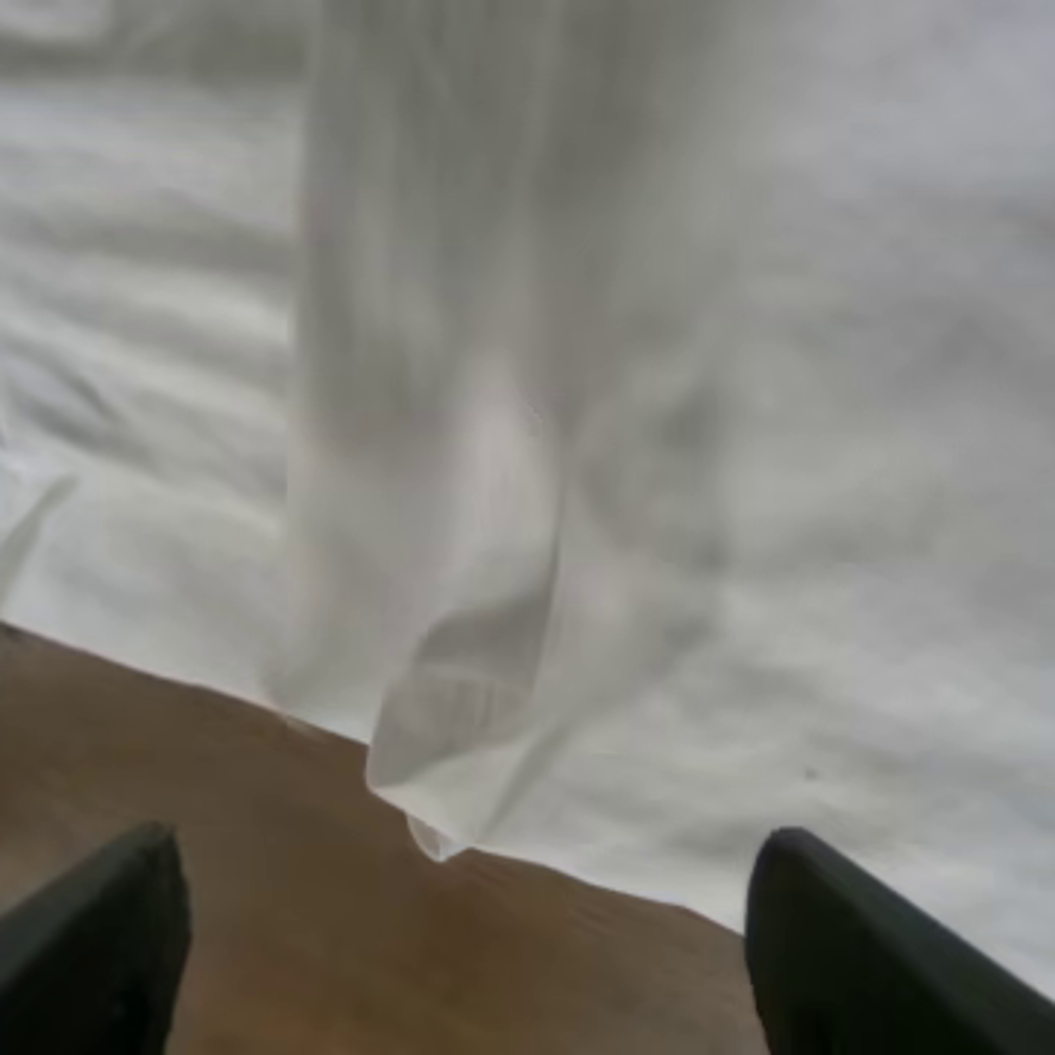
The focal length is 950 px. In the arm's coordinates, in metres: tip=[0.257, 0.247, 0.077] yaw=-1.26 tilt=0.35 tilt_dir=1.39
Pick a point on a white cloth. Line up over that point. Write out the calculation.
White cloth: pixel (842, 438)
Spot straight below the gripper: (614, 595)
Gap right in the picture ≈ 0.035 m
Gap up in the picture ≈ 0.032 m
Picture right, in the arm's axes = (cos(yaw), sin(yaw)) = (cos(-1.26), sin(-1.26)) = (0.306, -0.952)
Picture up, in the arm's axes = (-sin(yaw), cos(yaw)) = (0.952, 0.306)
Move = gap right * picture right + gap up * picture up = 0.035 * (0.306, -0.952) + 0.032 * (0.952, 0.306) = (0.041, -0.024) m
Target = tip + move = (0.257, 0.247) + (0.041, -0.024) = (0.298, 0.223) m
Distance to move = sqrt(0.041^2 + (-0.024)^2) = 0.048 m
Lined up before moving (within 0.02 m)? 0.048 >= 0.02, so no
